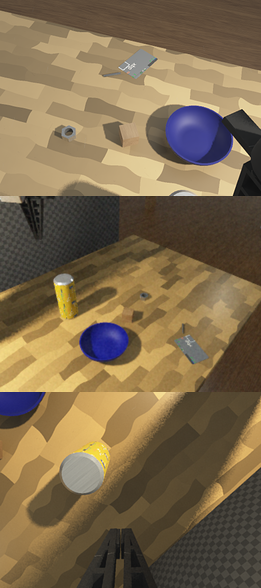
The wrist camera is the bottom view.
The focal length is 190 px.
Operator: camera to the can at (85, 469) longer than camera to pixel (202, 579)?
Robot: No
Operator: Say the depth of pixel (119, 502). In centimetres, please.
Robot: 38.5 centimetres
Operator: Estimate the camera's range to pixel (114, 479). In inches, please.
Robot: 14.5 inches
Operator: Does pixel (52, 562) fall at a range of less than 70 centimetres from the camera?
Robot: Yes
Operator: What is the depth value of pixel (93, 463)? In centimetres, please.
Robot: 22.2 centimetres
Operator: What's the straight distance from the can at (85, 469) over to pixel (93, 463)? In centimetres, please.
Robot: 1.2 centimetres
